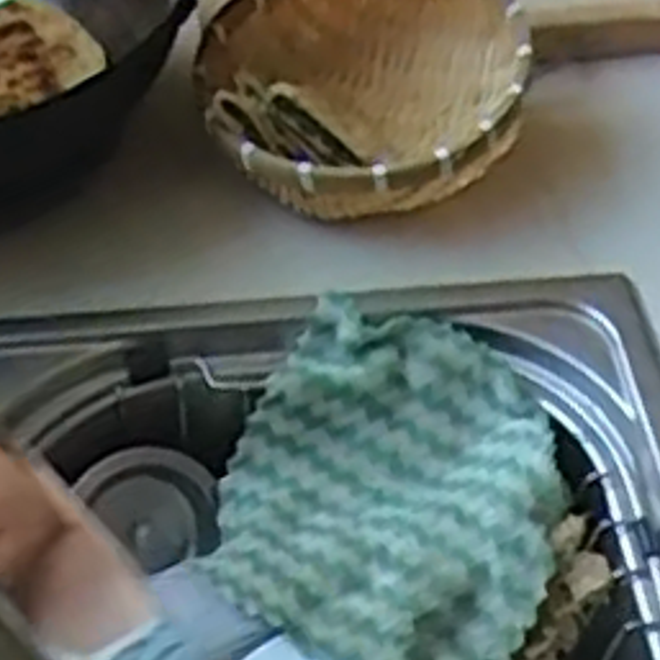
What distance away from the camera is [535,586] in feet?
2.05

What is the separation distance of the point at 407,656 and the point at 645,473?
134 millimetres

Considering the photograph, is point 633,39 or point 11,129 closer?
point 11,129

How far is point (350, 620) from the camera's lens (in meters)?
0.63

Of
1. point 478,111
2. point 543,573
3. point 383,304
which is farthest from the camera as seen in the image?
point 478,111

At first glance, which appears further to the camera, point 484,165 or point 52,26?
point 52,26

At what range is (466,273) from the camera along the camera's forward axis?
0.72 m

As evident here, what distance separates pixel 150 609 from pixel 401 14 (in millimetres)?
362

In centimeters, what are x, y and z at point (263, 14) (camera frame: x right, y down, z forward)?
(-3.6, -17.0, 77.8)

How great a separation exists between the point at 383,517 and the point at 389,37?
0.928 ft

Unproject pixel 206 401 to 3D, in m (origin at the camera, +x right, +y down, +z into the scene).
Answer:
(-0.059, 0.034, 0.686)

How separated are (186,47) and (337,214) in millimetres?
134

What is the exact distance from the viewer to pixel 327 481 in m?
0.68

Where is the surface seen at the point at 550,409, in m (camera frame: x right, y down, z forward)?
(0.103, 0.037, 0.667)

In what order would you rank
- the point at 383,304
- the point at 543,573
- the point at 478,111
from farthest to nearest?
the point at 478,111, the point at 383,304, the point at 543,573

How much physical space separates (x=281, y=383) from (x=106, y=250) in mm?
193

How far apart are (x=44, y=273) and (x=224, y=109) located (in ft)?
0.57

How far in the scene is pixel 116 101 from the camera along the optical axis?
724 millimetres

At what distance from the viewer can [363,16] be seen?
31.70 inches

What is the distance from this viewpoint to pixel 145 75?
0.72 metres

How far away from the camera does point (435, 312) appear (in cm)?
69.2

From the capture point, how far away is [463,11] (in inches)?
30.79

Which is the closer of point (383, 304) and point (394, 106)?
point (383, 304)
